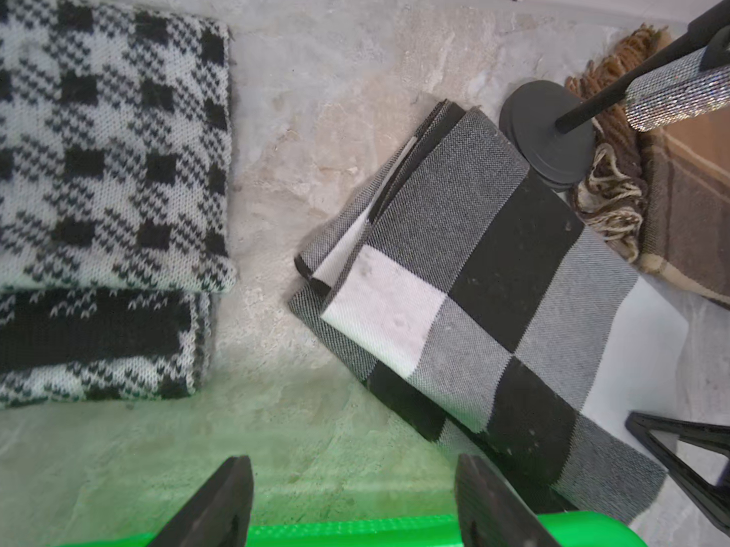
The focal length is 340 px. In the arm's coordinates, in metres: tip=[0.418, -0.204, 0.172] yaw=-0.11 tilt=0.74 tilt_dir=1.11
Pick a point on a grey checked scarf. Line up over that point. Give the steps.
Grey checked scarf: pixel (487, 285)
Spot straight below the gripper: (295, 391)
Error right in the image ≈ 0.151 m
Error up in the image ≈ 0.076 m
Image right, in the arm's axes = (cos(yaw), sin(yaw)) = (cos(-0.11), sin(-0.11)) = (0.994, -0.110)
Image up, in the arm's axes = (-sin(yaw), cos(yaw)) = (0.110, 0.994)
Move = error right * image right + error up * image up = 0.151 * (0.994, -0.110) + 0.076 * (0.110, 0.994) = (0.158, 0.059) m
Goal = tip + move = (0.418, -0.204) + (0.158, 0.059) = (0.576, -0.145) m
Length of the move = sqrt(0.158^2 + 0.059^2) = 0.169 m
Lined up already (within 0.02 m)? 0.169 >= 0.02, so no
